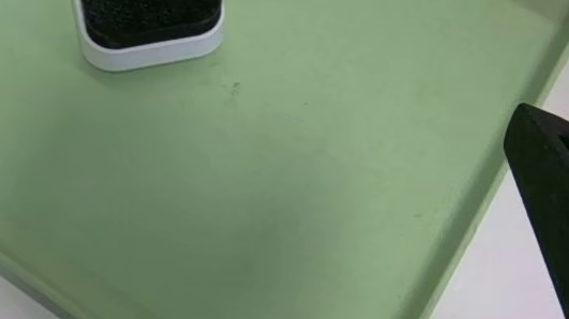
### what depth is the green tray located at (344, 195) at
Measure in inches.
~11.2in

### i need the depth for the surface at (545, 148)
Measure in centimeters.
~11.2cm

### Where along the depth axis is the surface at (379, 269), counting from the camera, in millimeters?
~275mm

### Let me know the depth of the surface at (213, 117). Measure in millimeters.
~286mm

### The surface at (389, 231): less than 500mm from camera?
yes

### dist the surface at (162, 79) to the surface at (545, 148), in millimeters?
~201mm

